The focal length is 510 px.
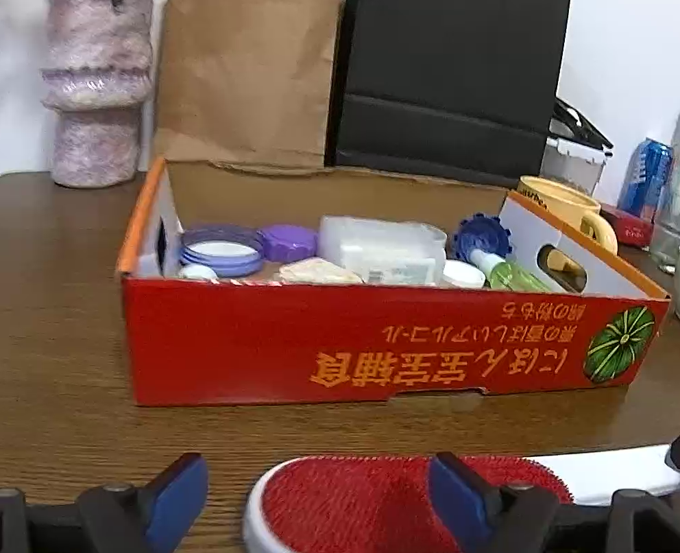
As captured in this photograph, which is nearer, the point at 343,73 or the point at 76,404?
the point at 76,404

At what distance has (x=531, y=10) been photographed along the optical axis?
0.517m

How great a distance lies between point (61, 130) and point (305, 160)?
290 millimetres

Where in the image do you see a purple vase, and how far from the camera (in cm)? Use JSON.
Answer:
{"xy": [95, 84], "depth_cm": 48.0}

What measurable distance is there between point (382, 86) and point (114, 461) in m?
0.476

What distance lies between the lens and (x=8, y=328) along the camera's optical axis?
0.878ft

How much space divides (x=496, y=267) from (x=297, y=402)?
229 millimetres

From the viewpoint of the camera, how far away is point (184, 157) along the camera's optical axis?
576 millimetres

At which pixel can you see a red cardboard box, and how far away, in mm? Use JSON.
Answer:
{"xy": [355, 352], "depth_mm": 242}

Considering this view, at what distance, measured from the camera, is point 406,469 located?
0.562ft

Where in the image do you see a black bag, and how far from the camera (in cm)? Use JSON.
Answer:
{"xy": [444, 63], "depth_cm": 53.7}

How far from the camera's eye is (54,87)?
0.473 meters

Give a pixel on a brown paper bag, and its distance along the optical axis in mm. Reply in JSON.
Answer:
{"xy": [245, 68], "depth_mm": 552}

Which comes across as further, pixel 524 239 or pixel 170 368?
pixel 524 239

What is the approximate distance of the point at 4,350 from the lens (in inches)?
9.81

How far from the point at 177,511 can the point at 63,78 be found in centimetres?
52.5

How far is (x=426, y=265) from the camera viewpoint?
370 mm

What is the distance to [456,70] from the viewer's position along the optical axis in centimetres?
54.2

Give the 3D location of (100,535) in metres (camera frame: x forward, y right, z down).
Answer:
(0.071, -0.040, 0.042)

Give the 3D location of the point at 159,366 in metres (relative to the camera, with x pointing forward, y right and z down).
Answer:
(0.220, -0.082, 0.040)

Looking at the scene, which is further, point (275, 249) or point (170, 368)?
point (275, 249)
